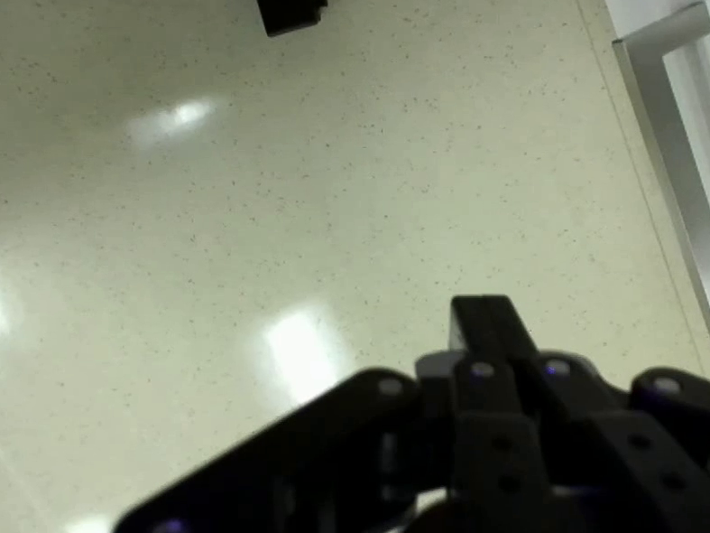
The actual distance between the surface at (516, 5) and the squared metal bar handle at pixel (692, 203) is close to 72.4 cm.
Looking at the surface at (516, 5) and the squared metal bar handle at pixel (692, 203), the one further back is the surface at (516, 5).
Looking at the surface at (9, 494) and the surface at (294, 439), the one further back is the surface at (9, 494).
The depth offset of the surface at (617, 263) relative to the surface at (474, 397) is 91.7 cm.
